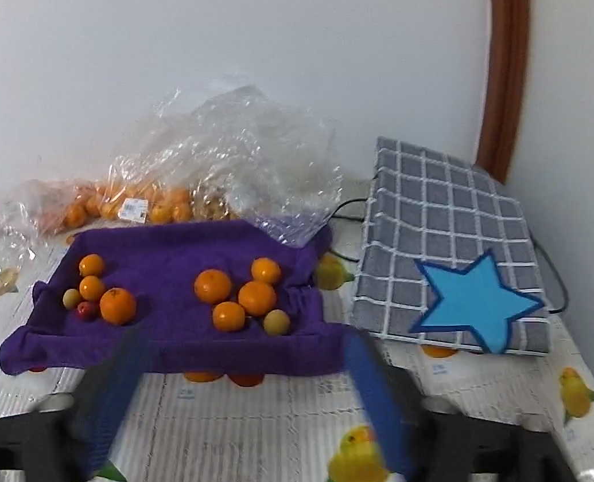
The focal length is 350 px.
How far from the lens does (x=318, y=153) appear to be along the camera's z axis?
16.78 inches

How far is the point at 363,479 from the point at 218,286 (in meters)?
0.251

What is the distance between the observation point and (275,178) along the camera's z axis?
0.488 metres

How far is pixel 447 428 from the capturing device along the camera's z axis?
6.9cm

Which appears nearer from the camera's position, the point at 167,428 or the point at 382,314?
the point at 167,428

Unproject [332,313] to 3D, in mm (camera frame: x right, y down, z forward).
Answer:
(41, 81, 390)

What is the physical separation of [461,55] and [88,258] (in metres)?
0.684

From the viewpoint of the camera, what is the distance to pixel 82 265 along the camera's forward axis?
41.0 cm

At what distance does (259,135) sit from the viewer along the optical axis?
48.9cm

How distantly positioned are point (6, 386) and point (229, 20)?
590mm

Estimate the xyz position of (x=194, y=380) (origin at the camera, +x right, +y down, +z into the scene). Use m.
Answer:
(-0.097, 0.137, 0.316)

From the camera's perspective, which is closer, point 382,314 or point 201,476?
point 201,476

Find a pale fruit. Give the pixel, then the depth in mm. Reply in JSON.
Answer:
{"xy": [275, 324], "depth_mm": 347}

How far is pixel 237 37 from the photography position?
481mm

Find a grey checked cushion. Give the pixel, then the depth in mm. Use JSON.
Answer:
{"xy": [447, 254], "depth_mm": 421}

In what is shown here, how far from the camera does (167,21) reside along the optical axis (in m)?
0.449

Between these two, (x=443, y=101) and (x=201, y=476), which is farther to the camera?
(x=443, y=101)

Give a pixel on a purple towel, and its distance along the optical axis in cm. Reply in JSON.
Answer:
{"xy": [183, 254], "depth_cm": 46.8}

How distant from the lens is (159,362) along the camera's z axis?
31.4 cm

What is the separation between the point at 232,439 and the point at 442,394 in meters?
0.198
